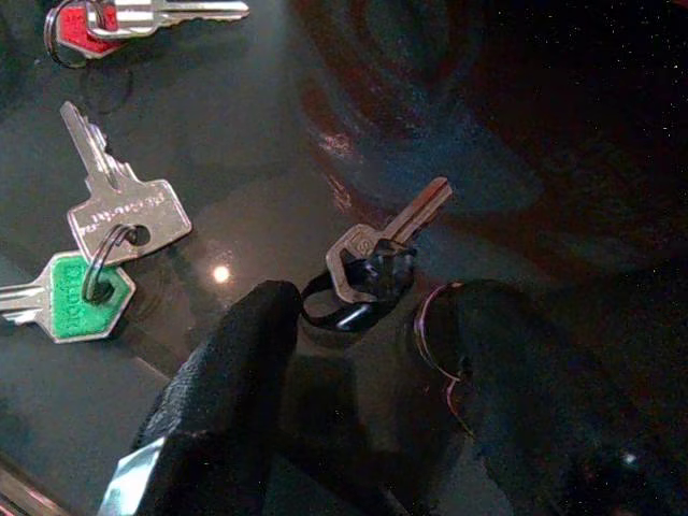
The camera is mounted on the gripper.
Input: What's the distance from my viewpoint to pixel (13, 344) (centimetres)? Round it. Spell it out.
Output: eleven centimetres
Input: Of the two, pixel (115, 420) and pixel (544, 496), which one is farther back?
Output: pixel (115, 420)
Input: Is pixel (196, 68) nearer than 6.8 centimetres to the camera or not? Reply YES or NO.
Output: NO
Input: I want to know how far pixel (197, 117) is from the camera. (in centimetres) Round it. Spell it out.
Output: fourteen centimetres
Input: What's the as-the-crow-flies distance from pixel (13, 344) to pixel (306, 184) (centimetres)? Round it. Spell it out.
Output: nine centimetres
